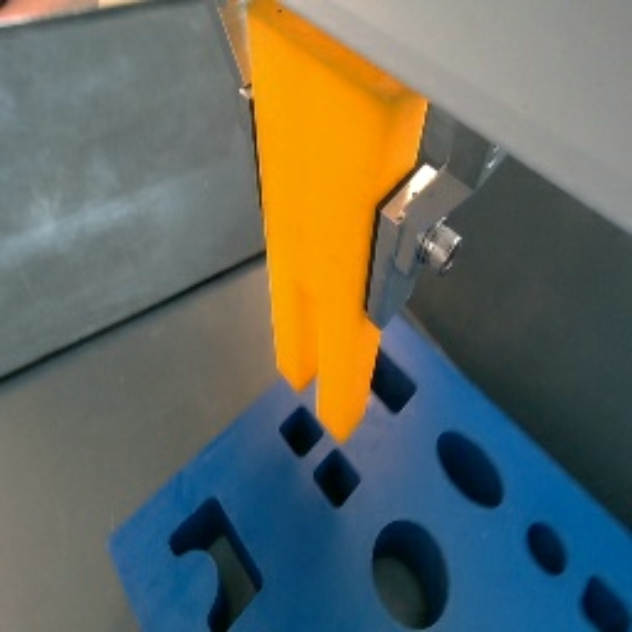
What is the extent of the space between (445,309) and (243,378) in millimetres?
188

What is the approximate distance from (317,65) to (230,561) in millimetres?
235

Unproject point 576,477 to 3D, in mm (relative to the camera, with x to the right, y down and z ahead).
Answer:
(198, 90, 282)

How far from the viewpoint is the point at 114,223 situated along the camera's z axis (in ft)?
1.16

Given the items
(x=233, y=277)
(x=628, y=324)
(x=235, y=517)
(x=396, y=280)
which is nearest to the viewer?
(x=396, y=280)

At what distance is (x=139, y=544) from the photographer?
0.694ft

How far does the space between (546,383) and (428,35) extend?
0.28m

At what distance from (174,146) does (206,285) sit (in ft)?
0.35

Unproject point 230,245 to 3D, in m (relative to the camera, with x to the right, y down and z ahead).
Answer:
(-0.081, -0.055, 0.399)

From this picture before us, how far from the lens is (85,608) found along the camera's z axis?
0.781 feet

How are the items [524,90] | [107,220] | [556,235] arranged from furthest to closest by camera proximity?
[107,220], [556,235], [524,90]

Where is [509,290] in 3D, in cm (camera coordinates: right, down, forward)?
(15.9, -1.5, 30.3)

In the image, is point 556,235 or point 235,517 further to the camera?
point 556,235

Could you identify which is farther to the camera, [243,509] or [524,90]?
[243,509]

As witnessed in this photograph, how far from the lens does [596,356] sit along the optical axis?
26.3cm

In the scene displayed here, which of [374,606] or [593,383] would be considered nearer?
[374,606]

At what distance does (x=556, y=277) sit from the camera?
0.905ft

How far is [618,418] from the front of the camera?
258mm

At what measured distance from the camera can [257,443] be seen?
0.810 feet

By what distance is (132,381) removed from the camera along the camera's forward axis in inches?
12.78

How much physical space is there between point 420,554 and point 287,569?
0.09m

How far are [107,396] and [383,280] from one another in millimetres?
272

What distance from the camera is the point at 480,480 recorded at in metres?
0.26
